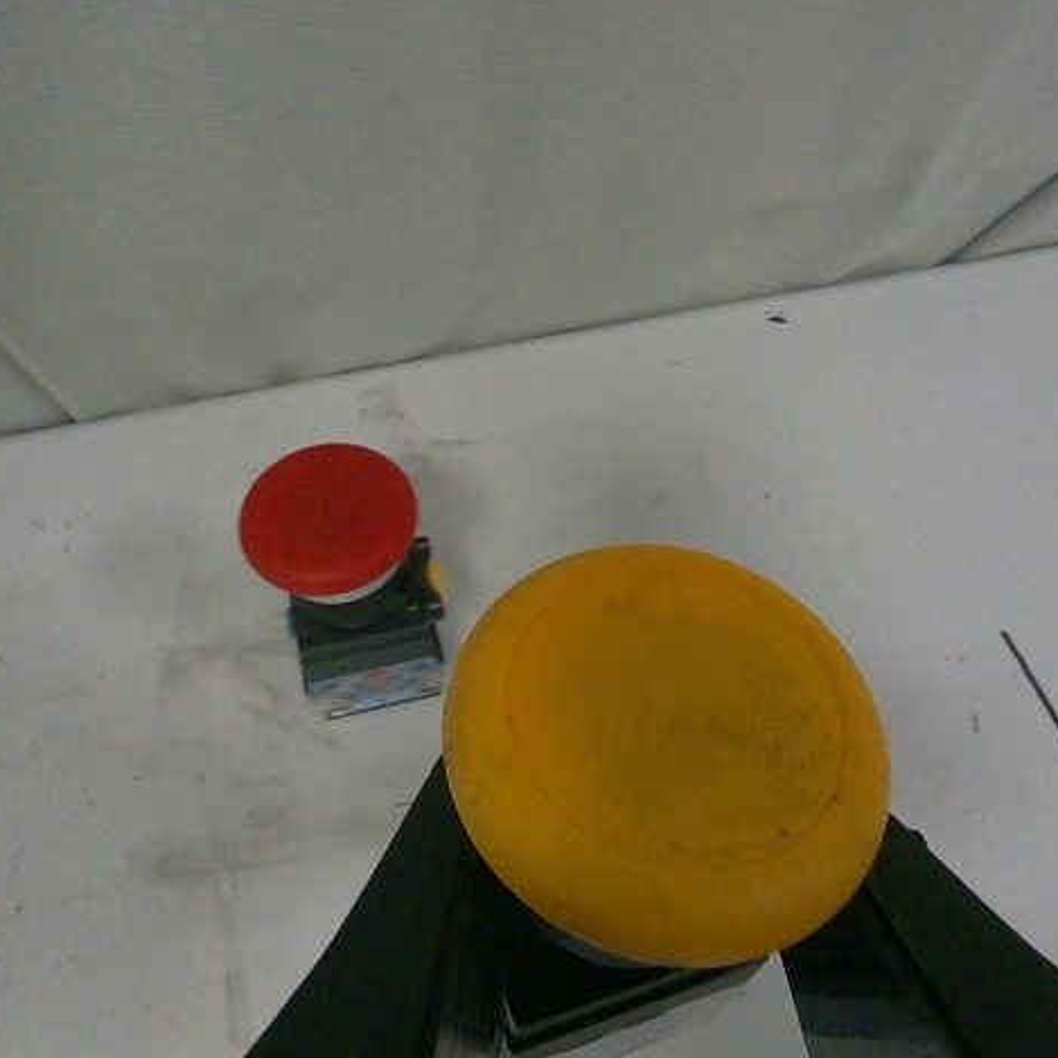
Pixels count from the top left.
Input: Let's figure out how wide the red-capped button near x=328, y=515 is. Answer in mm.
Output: 37 millimeters.
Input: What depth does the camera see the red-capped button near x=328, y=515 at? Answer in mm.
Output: 190 millimeters.
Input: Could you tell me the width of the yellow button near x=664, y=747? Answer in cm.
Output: 3.5 centimeters.
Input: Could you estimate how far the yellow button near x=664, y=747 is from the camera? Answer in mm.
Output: 69 millimeters.
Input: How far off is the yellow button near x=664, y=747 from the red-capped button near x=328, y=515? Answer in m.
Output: 0.133 meters.
